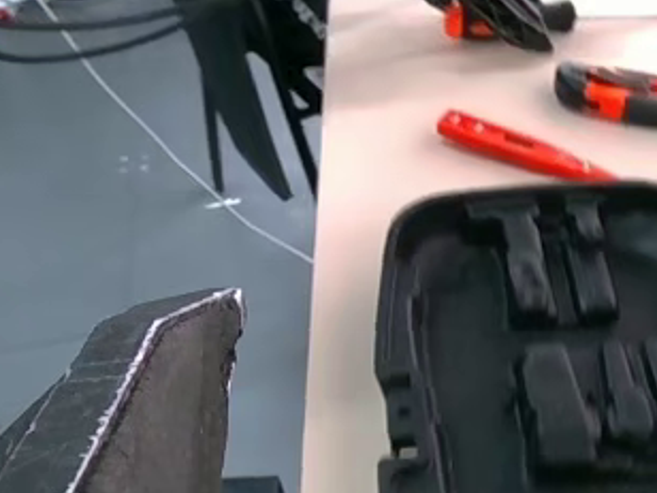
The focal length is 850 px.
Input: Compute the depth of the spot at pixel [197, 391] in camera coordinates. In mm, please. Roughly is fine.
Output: 86 mm.
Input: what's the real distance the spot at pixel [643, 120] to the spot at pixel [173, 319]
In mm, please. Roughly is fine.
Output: 418 mm.
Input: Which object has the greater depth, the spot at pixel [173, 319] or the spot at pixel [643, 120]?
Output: The spot at pixel [643, 120].
